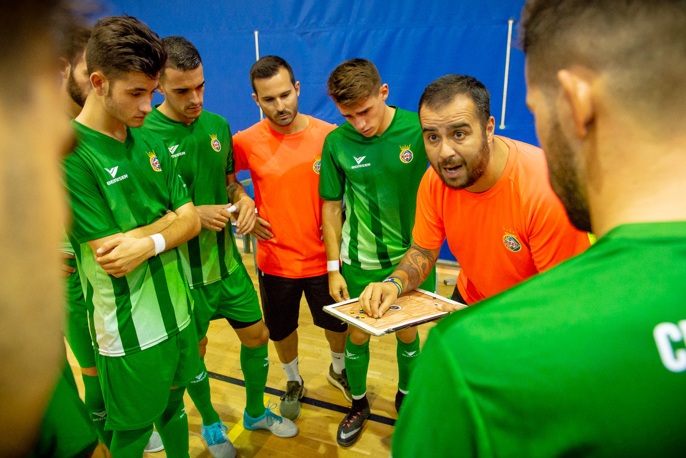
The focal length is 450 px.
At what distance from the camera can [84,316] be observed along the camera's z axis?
2420 mm

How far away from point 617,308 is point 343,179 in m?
2.43

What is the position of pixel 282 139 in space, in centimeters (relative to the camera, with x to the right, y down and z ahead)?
(-40, -59, 295)

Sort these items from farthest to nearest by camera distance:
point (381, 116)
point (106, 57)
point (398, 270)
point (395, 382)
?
point (395, 382)
point (381, 116)
point (398, 270)
point (106, 57)

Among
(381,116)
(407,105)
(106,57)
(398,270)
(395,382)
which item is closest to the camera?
(106,57)

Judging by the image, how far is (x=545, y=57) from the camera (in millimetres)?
702

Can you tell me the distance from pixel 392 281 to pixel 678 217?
1684mm

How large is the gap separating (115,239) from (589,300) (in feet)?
5.69

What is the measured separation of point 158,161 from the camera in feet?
6.93

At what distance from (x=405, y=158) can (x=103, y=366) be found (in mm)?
1912

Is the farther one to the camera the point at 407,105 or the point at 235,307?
the point at 407,105

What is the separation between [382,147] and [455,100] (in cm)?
76

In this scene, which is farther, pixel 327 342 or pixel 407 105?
pixel 407 105

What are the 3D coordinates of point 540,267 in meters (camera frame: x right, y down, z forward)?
(0.83, 0.16, 1.87)

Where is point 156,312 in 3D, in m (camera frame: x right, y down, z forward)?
(-0.83, 0.37, 1.98)

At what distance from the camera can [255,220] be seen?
2826 mm

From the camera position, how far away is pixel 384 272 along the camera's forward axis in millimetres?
2853

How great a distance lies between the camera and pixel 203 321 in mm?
2665

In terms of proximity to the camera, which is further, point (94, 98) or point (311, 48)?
point (311, 48)

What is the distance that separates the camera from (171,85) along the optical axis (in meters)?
2.59

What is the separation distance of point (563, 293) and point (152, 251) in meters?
1.74

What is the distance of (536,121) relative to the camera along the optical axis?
0.76 m

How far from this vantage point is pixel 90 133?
1.85m
